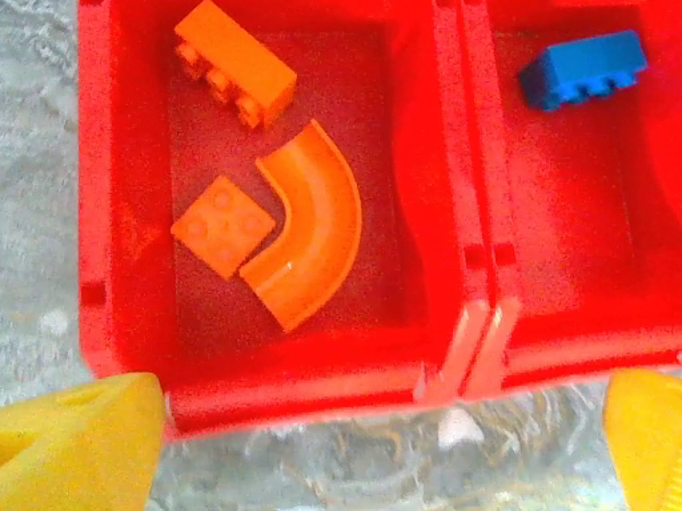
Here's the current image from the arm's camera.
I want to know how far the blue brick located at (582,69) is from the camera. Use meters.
0.235 meters
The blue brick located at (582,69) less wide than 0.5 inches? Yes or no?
No
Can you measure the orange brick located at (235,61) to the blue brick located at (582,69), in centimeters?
15.2 centimeters
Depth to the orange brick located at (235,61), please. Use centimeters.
20.3 centimeters
